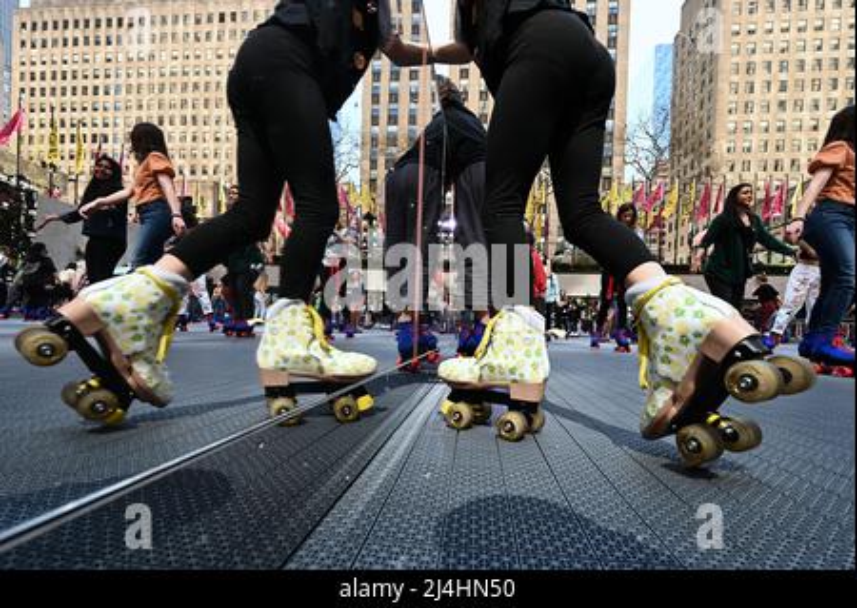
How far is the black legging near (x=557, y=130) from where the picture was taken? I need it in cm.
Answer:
159
